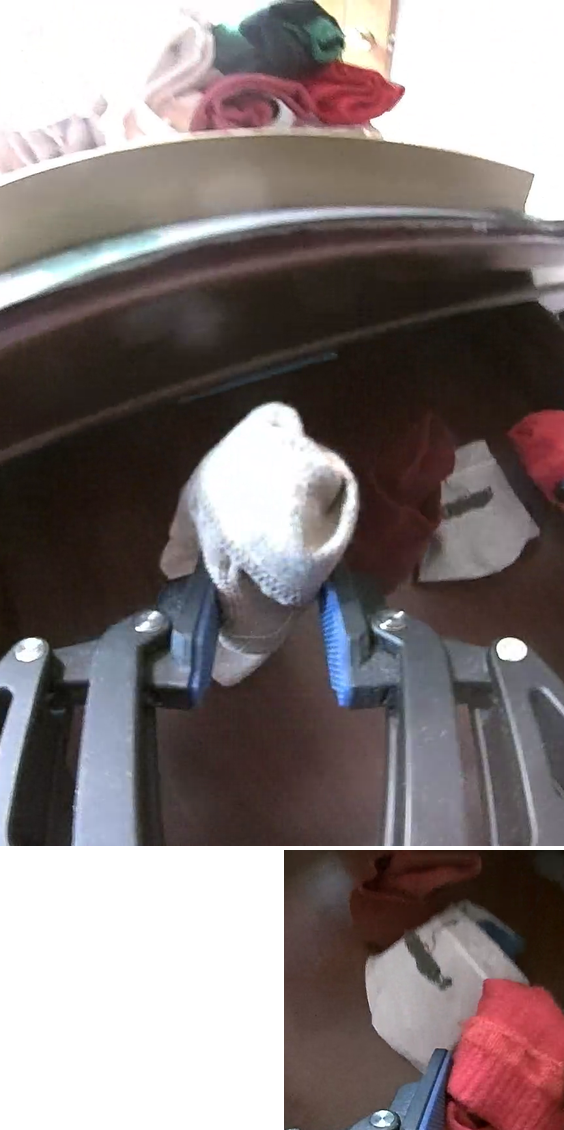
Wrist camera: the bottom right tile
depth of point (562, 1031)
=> 93 millimeters.
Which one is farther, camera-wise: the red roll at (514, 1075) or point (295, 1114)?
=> Point (295, 1114).
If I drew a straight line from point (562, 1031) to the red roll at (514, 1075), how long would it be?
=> 22 millimeters.
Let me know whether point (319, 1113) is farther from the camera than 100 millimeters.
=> Yes.
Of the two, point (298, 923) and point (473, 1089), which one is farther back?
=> Point (298, 923).
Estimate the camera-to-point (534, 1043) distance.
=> 89 millimeters.
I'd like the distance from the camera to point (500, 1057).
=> 88 millimeters.
